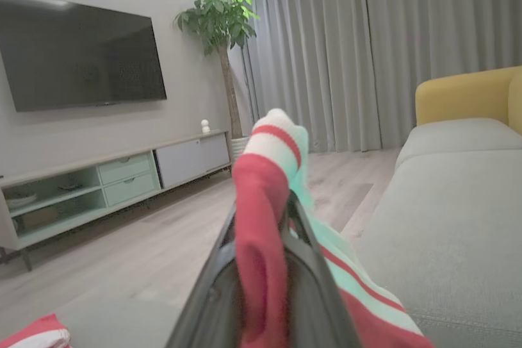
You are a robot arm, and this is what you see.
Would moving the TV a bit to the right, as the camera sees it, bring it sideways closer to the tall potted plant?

yes

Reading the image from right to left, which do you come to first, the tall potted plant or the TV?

the tall potted plant

